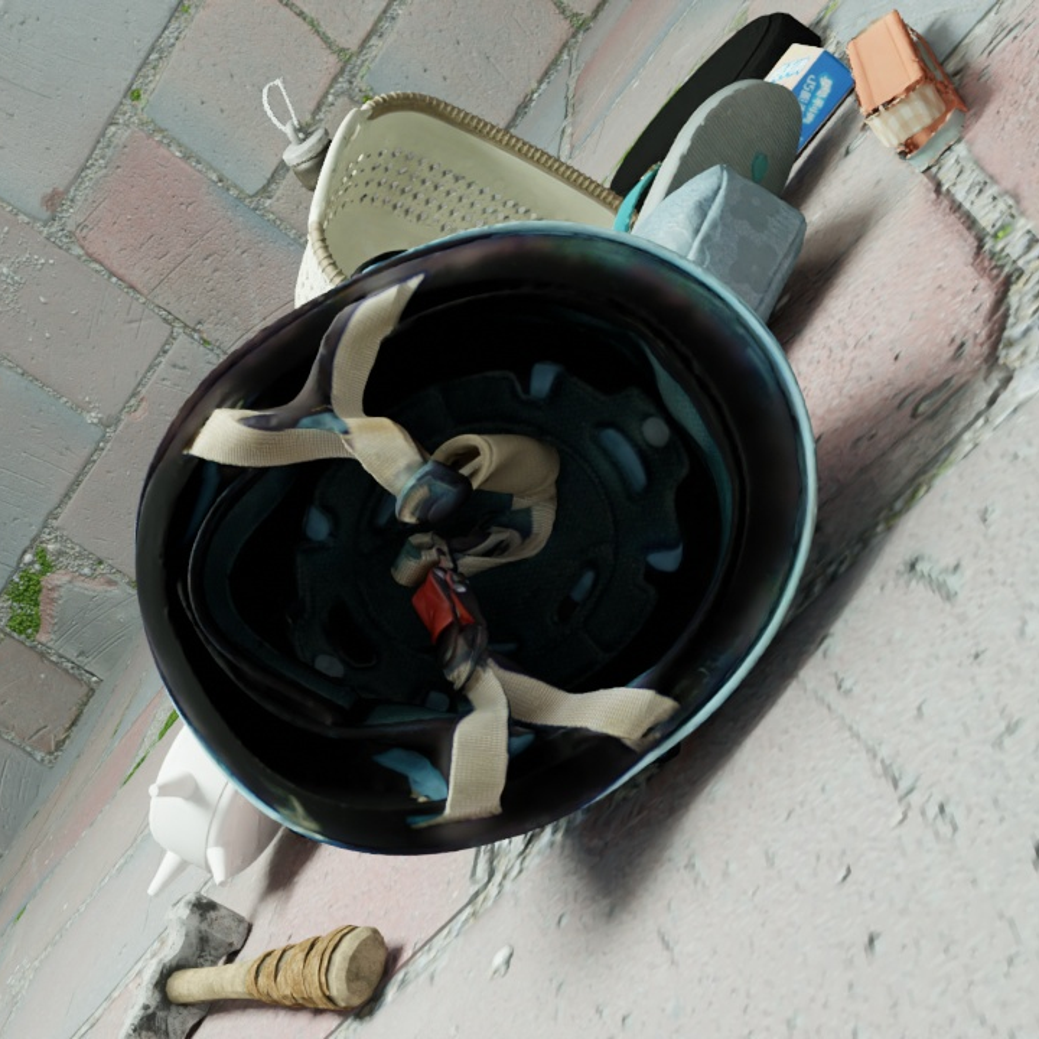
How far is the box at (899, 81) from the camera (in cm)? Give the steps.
Opposite edges: (860, 31), (941, 154)
True size: about 7.9 cm
Size in pixels = sqrt((941 - 860)^2 + (154 - 31)^2) = 147 px
Focal length: about 1320 px
Depth = focal length * true size / size in pixels = 1320 * 7.9 / 147 = 70.9 cm
